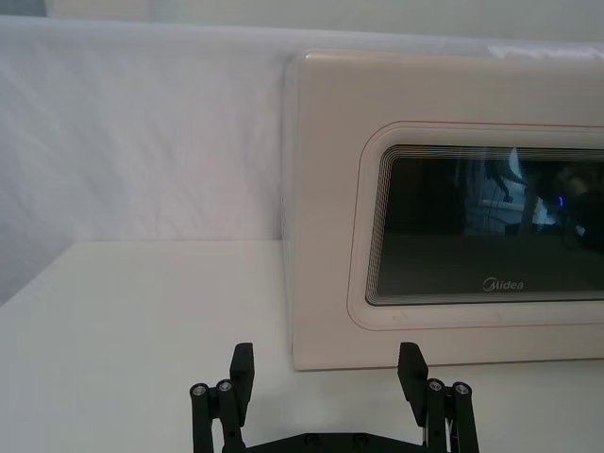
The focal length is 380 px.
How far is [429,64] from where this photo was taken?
21.8cm

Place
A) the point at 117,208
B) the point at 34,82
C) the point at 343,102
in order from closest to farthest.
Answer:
the point at 343,102 → the point at 34,82 → the point at 117,208

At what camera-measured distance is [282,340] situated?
0.353m

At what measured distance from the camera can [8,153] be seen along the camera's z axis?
485 mm

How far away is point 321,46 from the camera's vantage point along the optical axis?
47.7 centimetres

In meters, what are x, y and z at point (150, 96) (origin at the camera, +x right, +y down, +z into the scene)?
(-0.199, -0.167, 0.479)

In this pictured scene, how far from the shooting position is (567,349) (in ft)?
1.063

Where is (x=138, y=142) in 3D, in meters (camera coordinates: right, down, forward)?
(-0.225, -0.113, 0.502)

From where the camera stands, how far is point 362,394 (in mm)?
290

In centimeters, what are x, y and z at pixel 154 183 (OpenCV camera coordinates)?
(-21.4, -6.1, 52.8)

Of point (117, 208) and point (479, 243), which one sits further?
point (117, 208)

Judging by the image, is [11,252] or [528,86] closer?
[528,86]

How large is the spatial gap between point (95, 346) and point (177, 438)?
0.136 m

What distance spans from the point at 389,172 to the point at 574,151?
0.129 metres

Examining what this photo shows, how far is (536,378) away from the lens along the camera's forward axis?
1.020 ft

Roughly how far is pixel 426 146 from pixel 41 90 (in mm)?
474

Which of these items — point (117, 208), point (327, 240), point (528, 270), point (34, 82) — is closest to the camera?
point (327, 240)

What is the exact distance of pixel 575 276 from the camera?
0.979ft

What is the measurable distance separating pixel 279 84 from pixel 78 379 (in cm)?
39.5

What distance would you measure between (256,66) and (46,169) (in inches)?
12.37

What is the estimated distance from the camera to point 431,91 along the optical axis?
22.4 centimetres

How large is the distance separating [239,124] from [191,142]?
0.231ft
